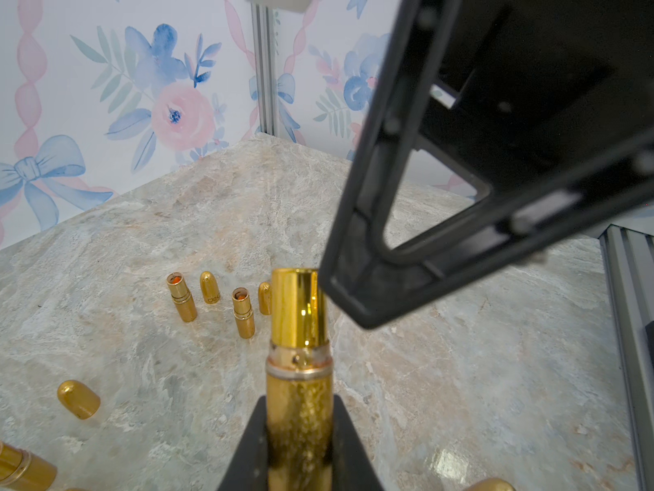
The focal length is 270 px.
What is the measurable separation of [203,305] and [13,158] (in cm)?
34.7

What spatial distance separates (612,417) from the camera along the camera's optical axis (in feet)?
0.90

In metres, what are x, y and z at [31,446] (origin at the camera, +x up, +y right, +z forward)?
(-0.156, -0.245, 0.202)

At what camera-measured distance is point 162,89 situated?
0.49 meters

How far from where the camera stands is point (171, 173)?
1.731 ft

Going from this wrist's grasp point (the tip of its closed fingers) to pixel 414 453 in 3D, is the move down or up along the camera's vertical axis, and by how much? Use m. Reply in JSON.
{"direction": "down", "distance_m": 0.110}

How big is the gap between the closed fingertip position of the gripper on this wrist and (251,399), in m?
0.18

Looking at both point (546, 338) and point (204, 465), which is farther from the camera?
point (546, 338)

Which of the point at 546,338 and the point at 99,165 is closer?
the point at 546,338

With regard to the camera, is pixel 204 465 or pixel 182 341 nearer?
pixel 204 465

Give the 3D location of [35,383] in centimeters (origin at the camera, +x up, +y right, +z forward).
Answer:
(-12.4, -28.0, 23.5)

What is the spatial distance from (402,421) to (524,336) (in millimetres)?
179

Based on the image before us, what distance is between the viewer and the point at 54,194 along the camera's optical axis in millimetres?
400

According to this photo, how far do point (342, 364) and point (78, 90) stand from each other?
527 millimetres

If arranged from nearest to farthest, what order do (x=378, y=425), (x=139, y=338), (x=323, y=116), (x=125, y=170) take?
(x=378, y=425)
(x=139, y=338)
(x=125, y=170)
(x=323, y=116)

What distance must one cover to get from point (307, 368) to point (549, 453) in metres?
0.29

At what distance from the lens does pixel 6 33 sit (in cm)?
30.6

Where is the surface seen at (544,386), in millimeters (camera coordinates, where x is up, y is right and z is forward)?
(-129, 210, 289)

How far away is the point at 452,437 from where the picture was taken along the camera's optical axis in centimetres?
24.6

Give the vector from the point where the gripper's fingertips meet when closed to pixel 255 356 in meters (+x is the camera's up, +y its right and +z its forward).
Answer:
(-0.057, -0.066, 0.185)

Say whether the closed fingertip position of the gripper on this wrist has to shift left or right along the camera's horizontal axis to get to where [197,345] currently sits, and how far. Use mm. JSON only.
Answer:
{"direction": "left", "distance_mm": 130}

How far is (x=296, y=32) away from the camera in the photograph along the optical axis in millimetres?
592

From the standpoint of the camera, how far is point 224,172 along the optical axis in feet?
1.79

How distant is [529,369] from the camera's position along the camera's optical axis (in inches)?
11.86

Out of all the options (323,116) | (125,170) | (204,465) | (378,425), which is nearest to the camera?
(204,465)

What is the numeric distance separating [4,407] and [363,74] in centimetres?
68.5

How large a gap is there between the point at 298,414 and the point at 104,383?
284mm
